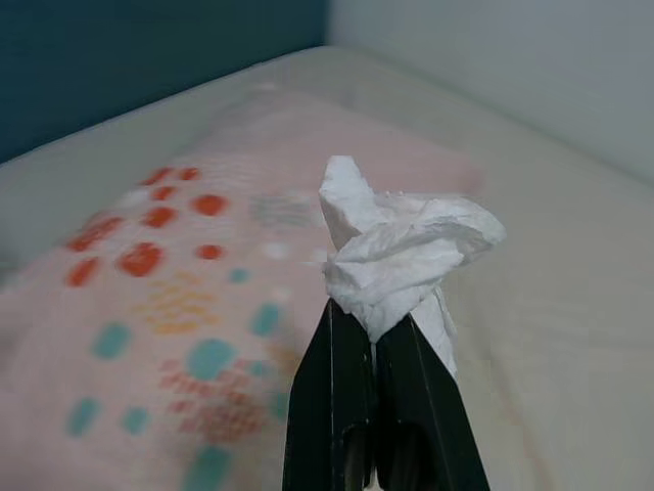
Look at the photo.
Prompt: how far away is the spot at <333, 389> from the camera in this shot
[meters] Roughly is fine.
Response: 0.07 m

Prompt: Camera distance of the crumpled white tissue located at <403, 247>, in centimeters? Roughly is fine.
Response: 9 cm

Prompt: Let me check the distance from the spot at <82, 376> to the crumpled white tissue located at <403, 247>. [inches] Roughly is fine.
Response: 11 in

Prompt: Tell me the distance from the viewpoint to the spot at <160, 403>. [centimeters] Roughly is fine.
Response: 27 cm

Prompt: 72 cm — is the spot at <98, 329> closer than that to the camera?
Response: yes

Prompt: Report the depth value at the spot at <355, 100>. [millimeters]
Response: 844 mm

